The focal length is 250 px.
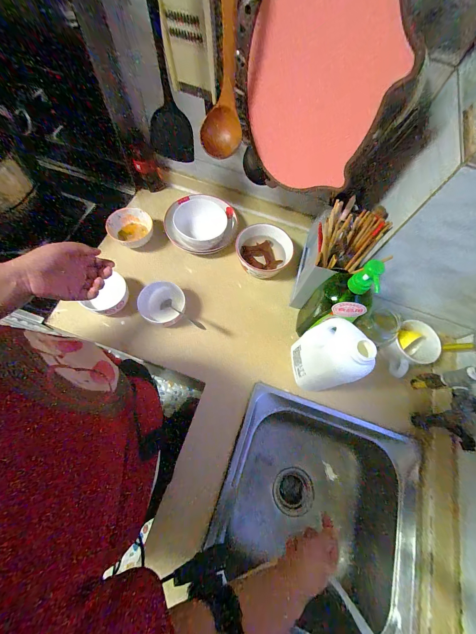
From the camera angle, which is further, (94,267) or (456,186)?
(94,267)

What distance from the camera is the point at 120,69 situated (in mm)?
425

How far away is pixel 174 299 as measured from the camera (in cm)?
58.6

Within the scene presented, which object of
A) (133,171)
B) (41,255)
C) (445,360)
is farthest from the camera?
(133,171)

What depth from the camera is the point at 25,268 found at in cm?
35.6

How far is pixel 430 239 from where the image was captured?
0.411 metres

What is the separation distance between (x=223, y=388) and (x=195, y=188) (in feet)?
1.917

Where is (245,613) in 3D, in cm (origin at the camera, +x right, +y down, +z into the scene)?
(1.4, 56.8, 47.3)

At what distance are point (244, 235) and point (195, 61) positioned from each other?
13.42 inches

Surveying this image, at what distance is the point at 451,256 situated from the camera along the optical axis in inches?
16.69

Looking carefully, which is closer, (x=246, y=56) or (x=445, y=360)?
(x=246, y=56)

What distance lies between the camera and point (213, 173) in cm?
68.8

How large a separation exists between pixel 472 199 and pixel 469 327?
1.120 ft

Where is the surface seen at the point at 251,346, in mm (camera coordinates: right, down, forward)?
(34, 72, 597)

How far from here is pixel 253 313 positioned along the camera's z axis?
63.0 centimetres

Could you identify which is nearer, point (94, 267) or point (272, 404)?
point (94, 267)

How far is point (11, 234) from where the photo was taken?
54.9 centimetres

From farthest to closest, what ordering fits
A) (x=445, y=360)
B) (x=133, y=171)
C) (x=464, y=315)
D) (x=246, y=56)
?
(x=133, y=171), (x=445, y=360), (x=464, y=315), (x=246, y=56)

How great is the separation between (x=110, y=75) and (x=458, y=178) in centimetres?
58.2

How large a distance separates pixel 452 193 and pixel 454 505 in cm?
55.6

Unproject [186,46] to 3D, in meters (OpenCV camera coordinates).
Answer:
(-0.090, -0.476, 0.435)

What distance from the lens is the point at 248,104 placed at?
454 mm

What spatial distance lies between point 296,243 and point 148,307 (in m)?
0.495
